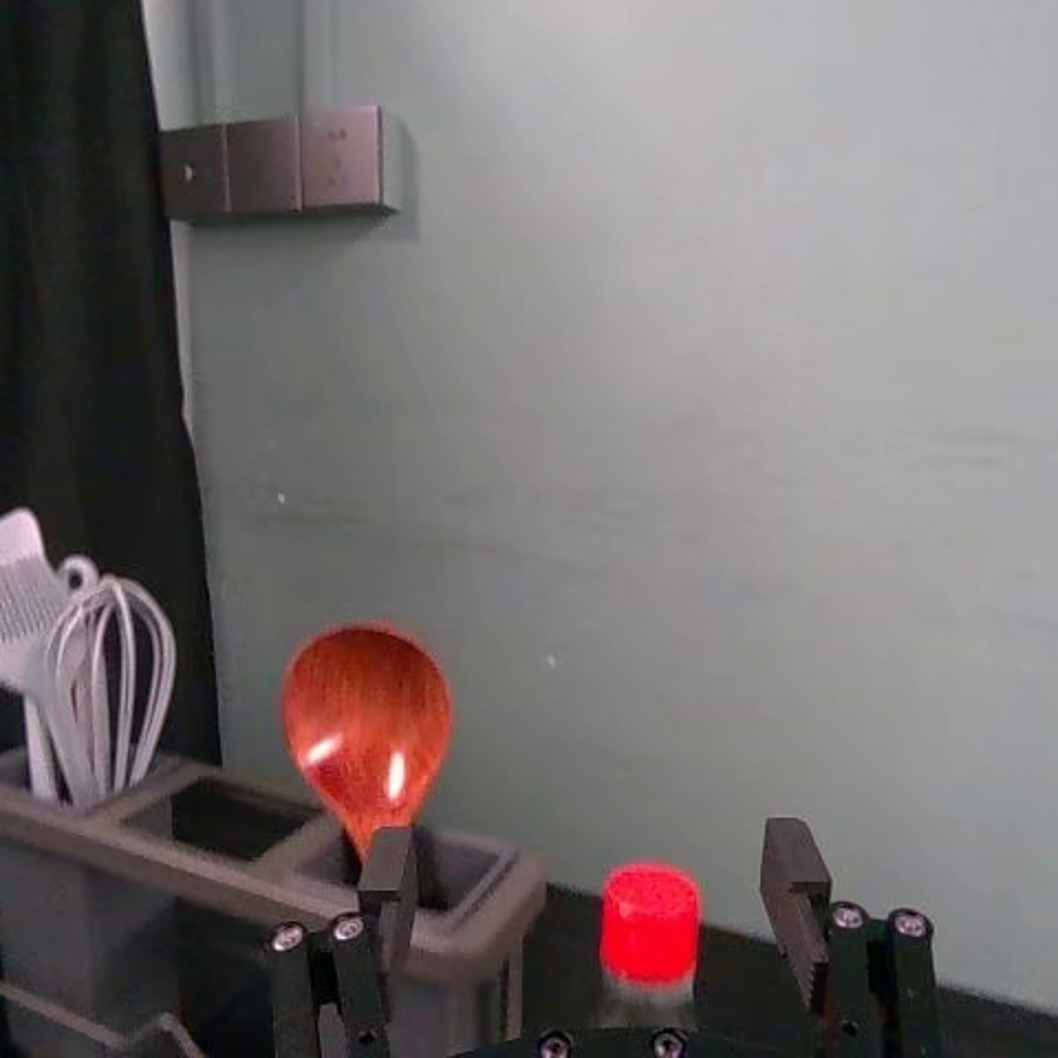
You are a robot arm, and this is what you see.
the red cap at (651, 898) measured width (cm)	2.9
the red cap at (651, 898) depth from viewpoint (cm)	25.9
